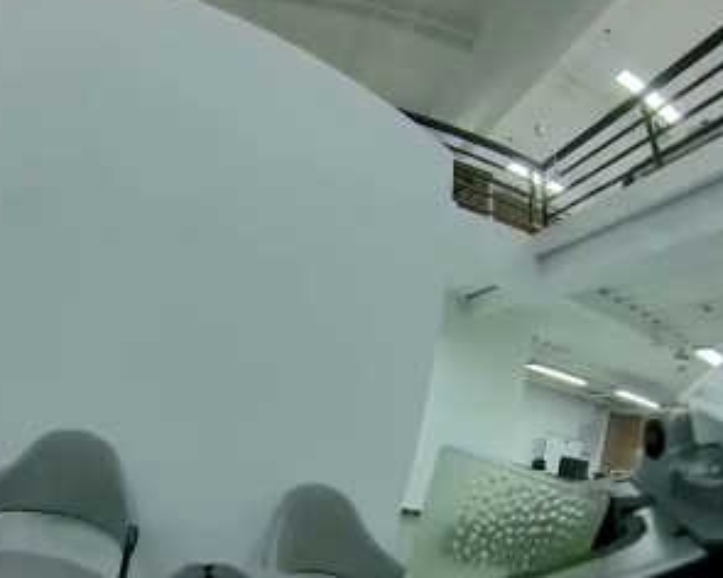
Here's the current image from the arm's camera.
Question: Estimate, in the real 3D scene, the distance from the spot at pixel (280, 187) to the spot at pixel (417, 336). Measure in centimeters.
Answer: 63.6 centimeters

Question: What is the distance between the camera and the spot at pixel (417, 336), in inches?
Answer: 48.9 inches

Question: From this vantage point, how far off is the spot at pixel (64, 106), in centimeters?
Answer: 106.3 centimeters

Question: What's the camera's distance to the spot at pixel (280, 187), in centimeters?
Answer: 119.7 centimeters

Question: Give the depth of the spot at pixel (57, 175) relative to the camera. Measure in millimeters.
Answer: 989 millimeters

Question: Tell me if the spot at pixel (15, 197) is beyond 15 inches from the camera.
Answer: yes

